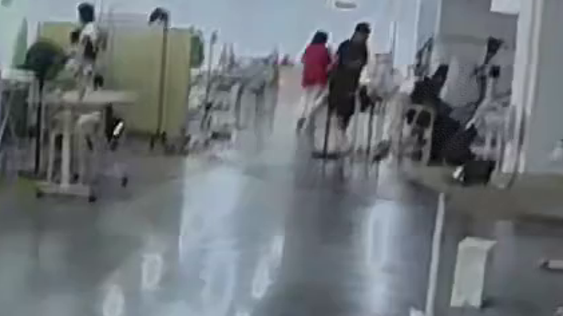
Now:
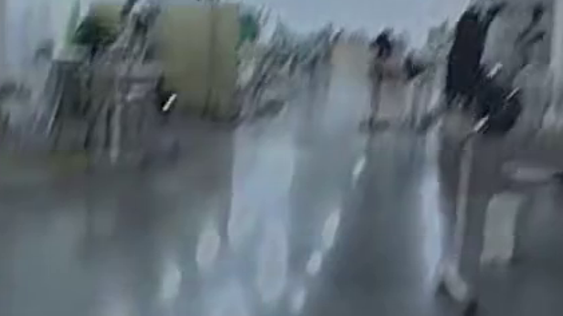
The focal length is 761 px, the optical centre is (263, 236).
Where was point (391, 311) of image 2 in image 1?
out of view
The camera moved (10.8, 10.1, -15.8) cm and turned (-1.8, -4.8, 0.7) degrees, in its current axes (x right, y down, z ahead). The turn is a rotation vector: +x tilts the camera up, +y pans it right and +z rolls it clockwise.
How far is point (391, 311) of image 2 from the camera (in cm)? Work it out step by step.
In image 1: out of view, so can't triangulate
Estimated depth ≈ 312.2 cm
